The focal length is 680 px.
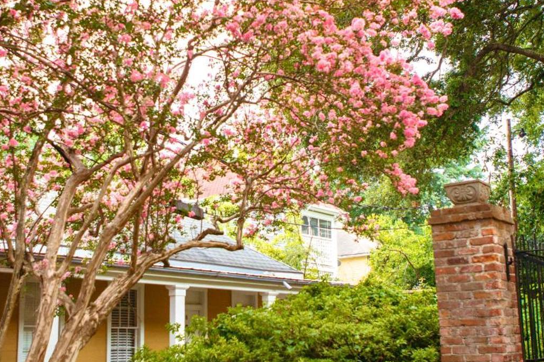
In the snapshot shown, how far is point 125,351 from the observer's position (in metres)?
15.8

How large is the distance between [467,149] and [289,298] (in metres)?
7.18

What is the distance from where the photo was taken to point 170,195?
9231 millimetres

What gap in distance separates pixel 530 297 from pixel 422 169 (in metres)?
7.74

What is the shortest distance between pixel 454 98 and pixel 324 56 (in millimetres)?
7001

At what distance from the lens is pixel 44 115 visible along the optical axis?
25.8 feet

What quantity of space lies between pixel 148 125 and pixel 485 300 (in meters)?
4.13

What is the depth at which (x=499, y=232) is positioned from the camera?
23.2 ft

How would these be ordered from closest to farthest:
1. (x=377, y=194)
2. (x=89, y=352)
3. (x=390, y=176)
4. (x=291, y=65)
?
(x=291, y=65) → (x=390, y=176) → (x=89, y=352) → (x=377, y=194)

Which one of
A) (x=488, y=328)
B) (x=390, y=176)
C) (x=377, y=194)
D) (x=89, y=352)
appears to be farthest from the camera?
(x=377, y=194)

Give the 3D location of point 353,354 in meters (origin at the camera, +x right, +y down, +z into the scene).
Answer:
(0.91, 1.94, 7.81)

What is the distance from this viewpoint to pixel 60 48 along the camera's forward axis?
700 cm

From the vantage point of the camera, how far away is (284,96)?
879 centimetres

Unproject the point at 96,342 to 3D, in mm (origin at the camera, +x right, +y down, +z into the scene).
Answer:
(-3832, 3504, 14980)

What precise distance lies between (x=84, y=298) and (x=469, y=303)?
396 cm

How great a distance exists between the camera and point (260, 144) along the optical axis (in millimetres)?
9603

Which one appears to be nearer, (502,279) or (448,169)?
(502,279)

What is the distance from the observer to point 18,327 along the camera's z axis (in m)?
13.6

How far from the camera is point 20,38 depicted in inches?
259

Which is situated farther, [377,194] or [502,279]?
[377,194]

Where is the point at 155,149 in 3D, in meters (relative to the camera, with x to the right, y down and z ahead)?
(-1.26, -0.34, 7.31)

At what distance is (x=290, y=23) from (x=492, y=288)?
12.1 ft

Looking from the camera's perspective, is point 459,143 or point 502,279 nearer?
point 502,279
